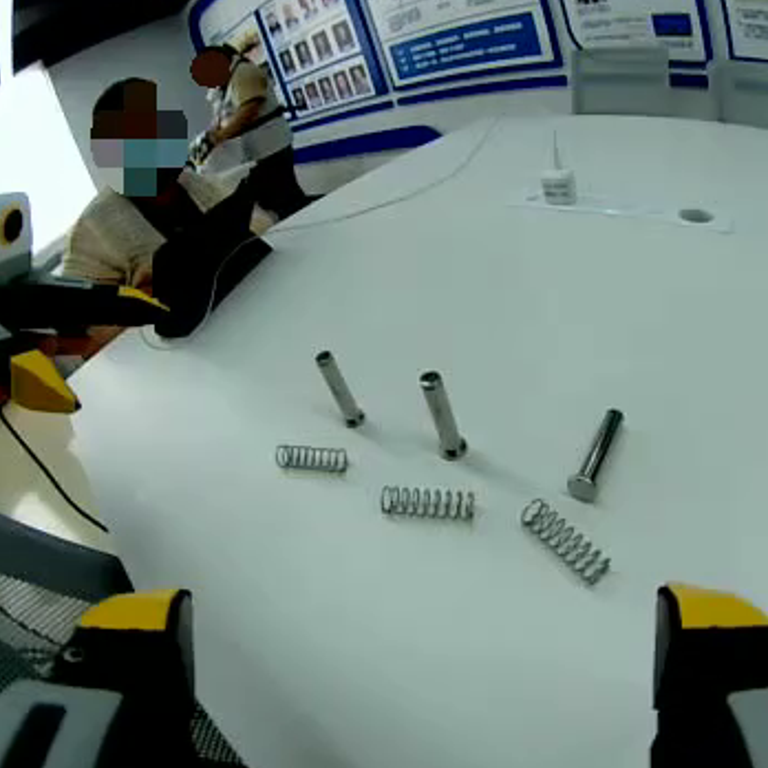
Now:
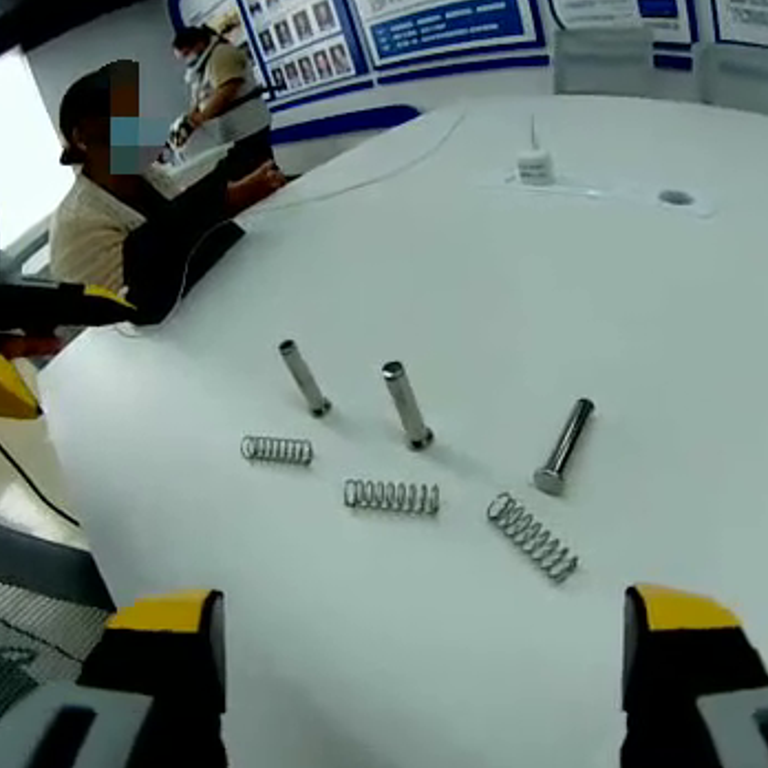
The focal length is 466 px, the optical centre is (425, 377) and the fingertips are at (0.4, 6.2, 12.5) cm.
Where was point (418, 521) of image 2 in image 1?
[453, 527]
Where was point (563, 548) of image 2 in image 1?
[596, 550]
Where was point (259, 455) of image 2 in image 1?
[293, 464]
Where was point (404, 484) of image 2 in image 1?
[441, 490]
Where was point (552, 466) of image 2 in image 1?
[585, 473]
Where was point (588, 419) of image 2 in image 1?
[617, 428]
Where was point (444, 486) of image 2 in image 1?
[479, 493]
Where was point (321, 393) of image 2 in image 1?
[355, 404]
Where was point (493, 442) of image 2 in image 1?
[524, 450]
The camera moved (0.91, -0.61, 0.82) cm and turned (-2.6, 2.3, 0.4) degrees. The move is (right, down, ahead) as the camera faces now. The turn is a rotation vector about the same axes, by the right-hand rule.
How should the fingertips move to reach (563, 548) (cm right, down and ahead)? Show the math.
Match in image 1: (596, 550)
Lens distortion: too large to triangulate
Depth ~ 19.4 cm
Right of the camera ~ 6.2 cm
Down from the camera ~ 7.7 cm
Offset = (right, down, depth) - fingertips = (6.2, 7.7, 19.4) - (0.4, 6.2, 12.5) = (5.8, 1.5, 6.9) cm
If I closed now, would that point be between the fingertips? no
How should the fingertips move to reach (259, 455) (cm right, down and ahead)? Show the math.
Match in image 1: (293, 464)
Lens distortion: too large to triangulate
Depth ~ 29.2 cm
Right of the camera ~ -11.0 cm
Down from the camera ~ 5.2 cm
Offset = (right, down, depth) - fingertips = (-11.0, 5.2, 29.2) - (0.4, 6.2, 12.5) = (-11.4, -1.0, 16.7) cm
If I closed now, would that point be between the fingertips? no
